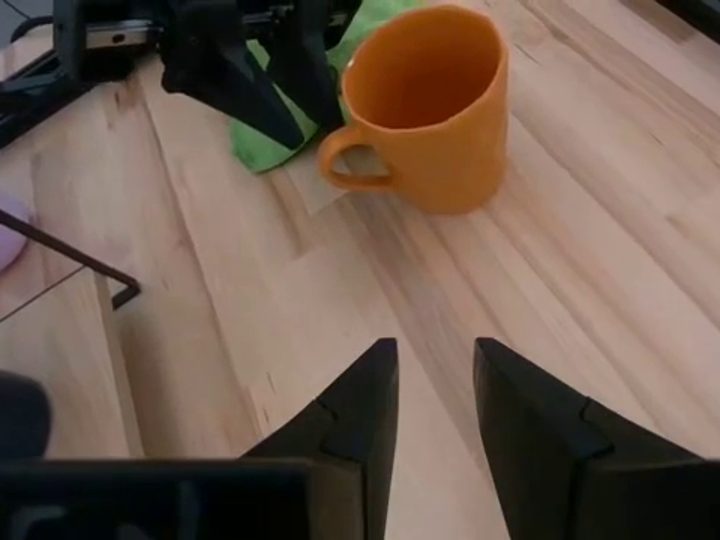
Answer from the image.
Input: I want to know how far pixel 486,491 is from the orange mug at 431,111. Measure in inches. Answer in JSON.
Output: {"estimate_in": 9.1}
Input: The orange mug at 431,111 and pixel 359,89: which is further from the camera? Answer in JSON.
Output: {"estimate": "orange mug at 431,111"}
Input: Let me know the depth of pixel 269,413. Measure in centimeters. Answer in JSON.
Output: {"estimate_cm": 31.3}
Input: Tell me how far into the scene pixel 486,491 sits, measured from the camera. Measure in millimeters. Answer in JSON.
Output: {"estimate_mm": 249}
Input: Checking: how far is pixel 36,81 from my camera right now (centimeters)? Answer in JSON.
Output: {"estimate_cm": 53.0}
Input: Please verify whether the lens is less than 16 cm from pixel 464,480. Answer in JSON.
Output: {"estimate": false}
